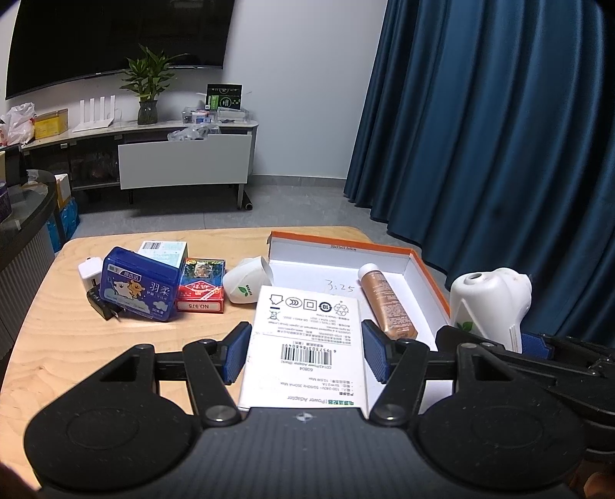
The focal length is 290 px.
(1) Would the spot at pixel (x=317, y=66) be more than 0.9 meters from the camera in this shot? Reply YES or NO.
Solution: YES.
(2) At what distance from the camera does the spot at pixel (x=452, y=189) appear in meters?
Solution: 1.15 meters.
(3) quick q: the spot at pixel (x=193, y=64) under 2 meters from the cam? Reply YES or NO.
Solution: YES.
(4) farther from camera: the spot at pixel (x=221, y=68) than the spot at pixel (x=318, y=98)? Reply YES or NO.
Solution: NO.
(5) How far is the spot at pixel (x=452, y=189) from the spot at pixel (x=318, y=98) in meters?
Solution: 1.00 meters.
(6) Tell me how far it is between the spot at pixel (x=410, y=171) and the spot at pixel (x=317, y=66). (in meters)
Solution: 0.85 meters.
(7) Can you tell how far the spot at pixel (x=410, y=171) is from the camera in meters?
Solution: 1.34 meters.
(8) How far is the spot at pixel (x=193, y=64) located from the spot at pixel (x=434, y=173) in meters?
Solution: 1.38 meters.
